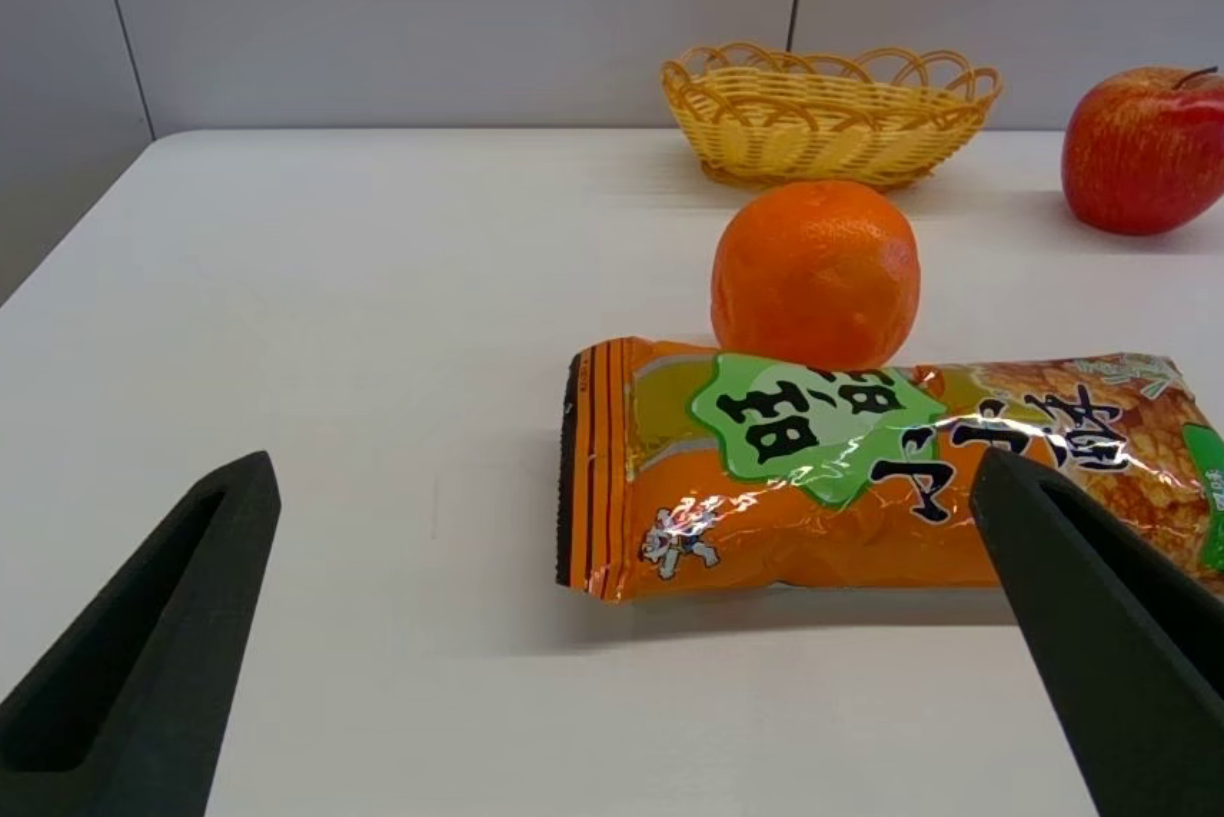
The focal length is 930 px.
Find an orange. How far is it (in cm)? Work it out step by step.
Pixel: (818, 271)
Opposite edges: (712, 274), (920, 274)
Span in pixels = 920 - 712 = 208 px
Real span ≈ 7.2 cm
Depth = focal length · real span / span in pixels = 930 · 7.2 / 208 = 32.2 cm
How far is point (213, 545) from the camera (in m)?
0.098
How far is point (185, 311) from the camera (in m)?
0.411
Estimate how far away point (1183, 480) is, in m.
0.260
